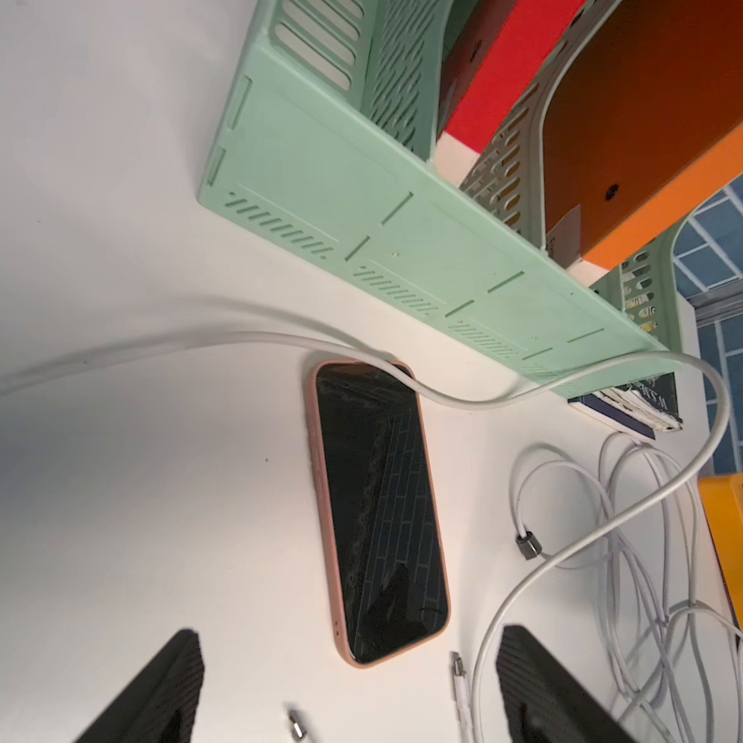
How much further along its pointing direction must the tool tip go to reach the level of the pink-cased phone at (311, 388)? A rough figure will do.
5 inches.
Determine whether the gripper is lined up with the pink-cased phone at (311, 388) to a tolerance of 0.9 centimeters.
No.
